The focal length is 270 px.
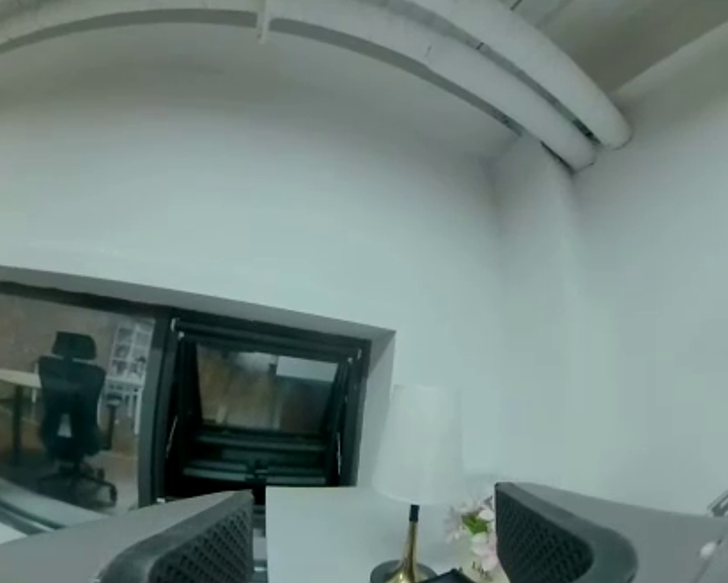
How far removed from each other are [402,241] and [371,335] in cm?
42.8

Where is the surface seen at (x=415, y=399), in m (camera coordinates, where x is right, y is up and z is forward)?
(0.076, -0.157, 0.364)

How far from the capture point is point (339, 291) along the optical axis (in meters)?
1.00

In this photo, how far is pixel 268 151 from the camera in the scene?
1097 millimetres

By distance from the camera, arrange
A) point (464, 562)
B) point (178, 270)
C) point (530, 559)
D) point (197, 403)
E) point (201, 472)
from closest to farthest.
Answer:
point (530, 559)
point (464, 562)
point (178, 270)
point (201, 472)
point (197, 403)

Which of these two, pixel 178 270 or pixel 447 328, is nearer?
pixel 178 270

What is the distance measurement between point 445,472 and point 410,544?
0.547 feet

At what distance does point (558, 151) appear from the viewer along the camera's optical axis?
3.801 ft

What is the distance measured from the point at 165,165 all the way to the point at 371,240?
2.966 ft

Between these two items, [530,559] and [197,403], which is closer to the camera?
[530,559]

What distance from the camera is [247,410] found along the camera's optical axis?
4.395ft

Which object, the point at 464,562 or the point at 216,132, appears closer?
the point at 464,562

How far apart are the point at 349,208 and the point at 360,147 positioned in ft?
1.21

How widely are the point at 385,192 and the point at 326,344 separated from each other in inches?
29.03

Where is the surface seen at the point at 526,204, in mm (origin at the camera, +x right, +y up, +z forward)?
(807, 465, 1232)

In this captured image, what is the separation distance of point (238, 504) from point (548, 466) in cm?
118.2

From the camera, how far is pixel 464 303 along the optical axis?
1.17 metres

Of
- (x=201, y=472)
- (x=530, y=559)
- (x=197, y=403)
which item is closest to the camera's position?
(x=530, y=559)

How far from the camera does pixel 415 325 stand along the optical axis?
1.06 meters

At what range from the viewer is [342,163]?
1191 millimetres

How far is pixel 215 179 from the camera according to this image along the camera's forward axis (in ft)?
3.23

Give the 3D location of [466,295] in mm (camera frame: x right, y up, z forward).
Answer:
(471, -7, 1189)

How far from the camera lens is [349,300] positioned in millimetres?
1004
